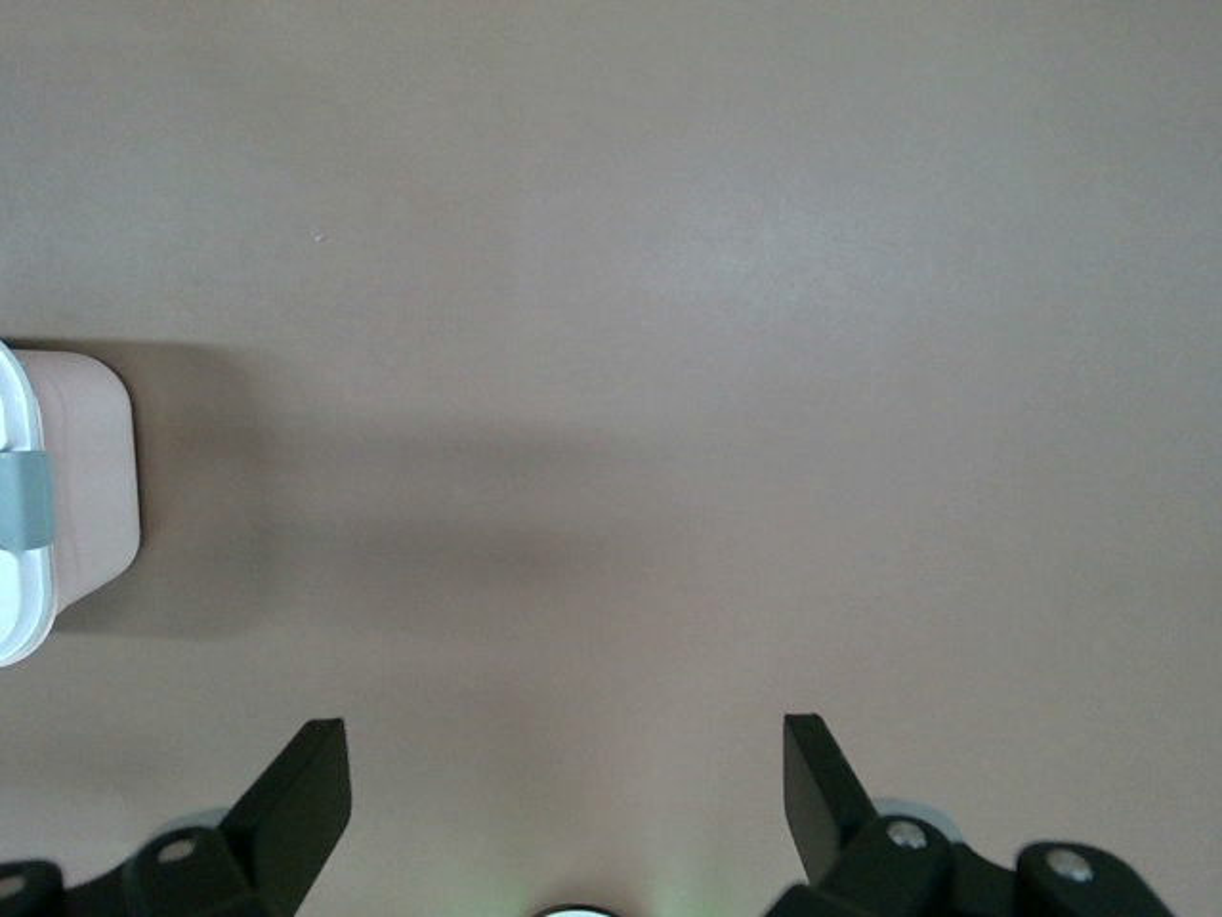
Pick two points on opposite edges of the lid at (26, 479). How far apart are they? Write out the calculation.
Actual span ≈ 19.1 cm
Endpoints: (26, 379), (26, 654)
Apparent span = 654 − 379 = 275 px
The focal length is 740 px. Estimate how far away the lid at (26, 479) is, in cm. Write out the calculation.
Distance from the camera = focal length × actual span ÷ apparent span = 740 × 19.1 ÷ 275 = 51.4 cm
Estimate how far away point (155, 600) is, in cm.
65.2
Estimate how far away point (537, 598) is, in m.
0.639
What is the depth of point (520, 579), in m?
0.636
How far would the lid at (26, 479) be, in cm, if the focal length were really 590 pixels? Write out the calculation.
Distance from the camera = focal length × actual span ÷ apparent span = 590 × 19.1 ÷ 275 = 41.0 cm
